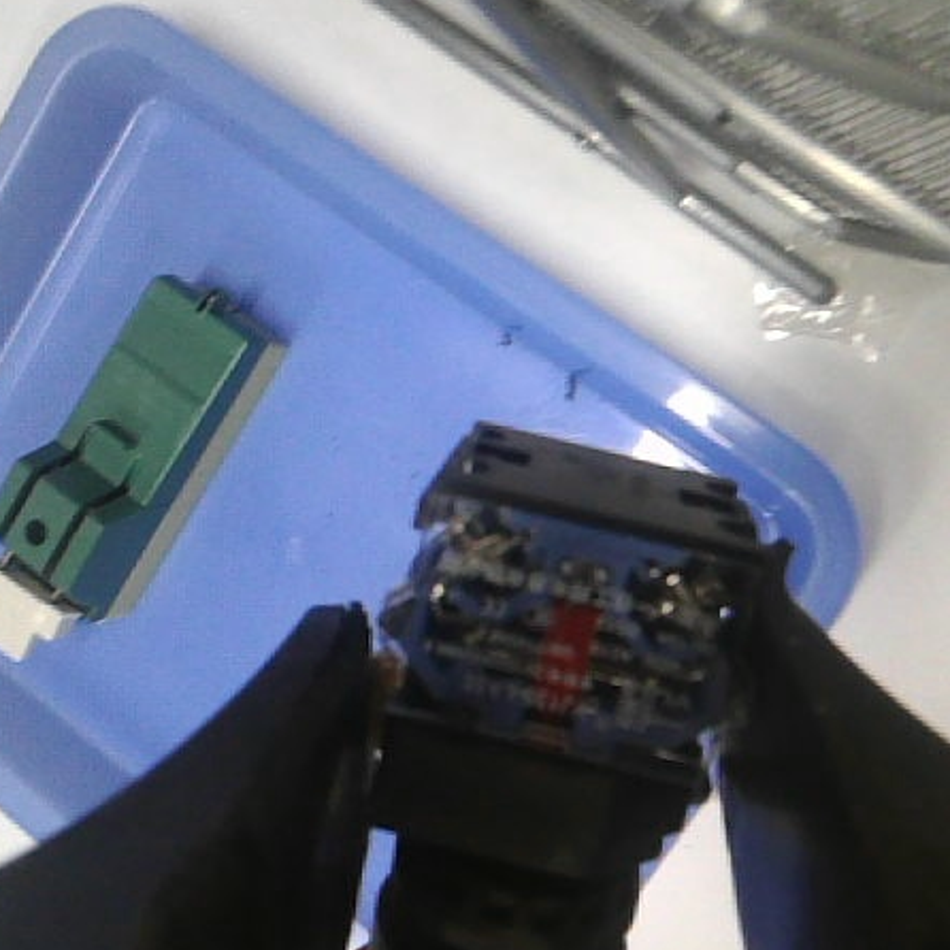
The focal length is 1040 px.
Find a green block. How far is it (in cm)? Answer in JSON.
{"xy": [90, 508], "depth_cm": 34.7}
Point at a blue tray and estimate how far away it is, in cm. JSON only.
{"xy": [137, 162], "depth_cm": 39.0}
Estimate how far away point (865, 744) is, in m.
0.085
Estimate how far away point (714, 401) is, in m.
0.316
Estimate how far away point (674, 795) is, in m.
0.107
